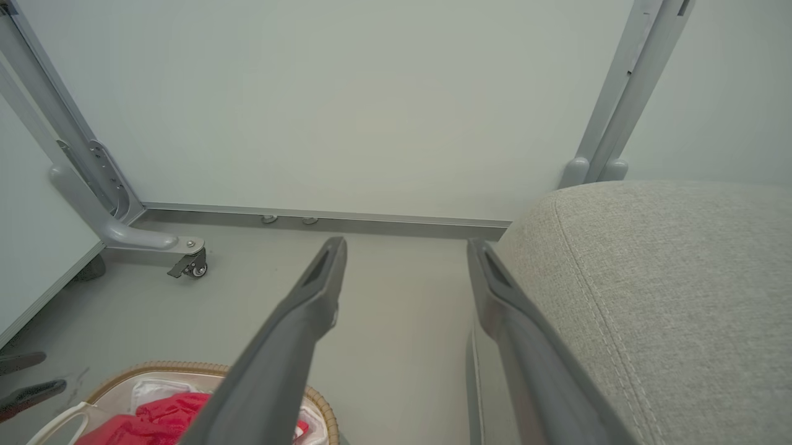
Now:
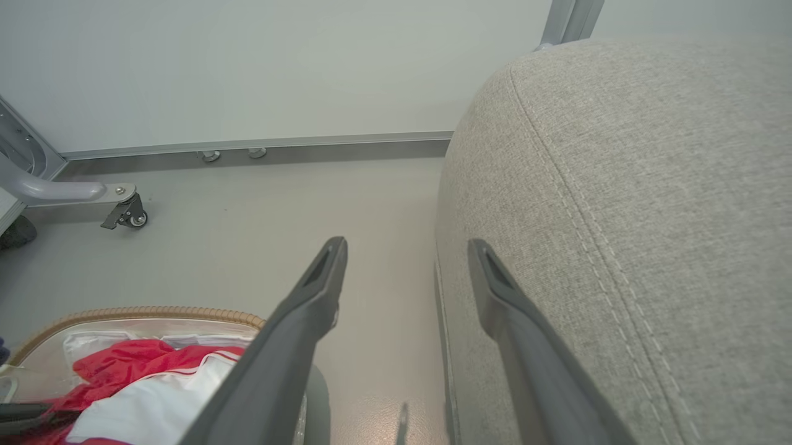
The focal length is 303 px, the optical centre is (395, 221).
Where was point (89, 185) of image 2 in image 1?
[164, 236]
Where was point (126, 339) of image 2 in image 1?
[187, 390]
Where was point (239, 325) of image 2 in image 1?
hidden
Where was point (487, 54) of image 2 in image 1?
[526, 161]
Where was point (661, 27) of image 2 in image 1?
[687, 149]
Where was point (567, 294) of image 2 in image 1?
hidden
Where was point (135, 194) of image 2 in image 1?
[202, 248]
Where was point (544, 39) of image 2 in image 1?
[579, 153]
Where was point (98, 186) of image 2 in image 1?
[172, 238]
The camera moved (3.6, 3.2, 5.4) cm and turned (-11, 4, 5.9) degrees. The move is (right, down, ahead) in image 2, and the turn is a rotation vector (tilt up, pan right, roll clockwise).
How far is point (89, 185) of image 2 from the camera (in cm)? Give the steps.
Same point in image 1: (164, 236)
Lens distortion: too large to triangulate
Estimated depth ~ 51.8 cm
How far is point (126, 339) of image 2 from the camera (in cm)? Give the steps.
Same point in image 1: (187, 390)
Lens distortion: too large to triangulate
Estimated depth ~ 32.0 cm
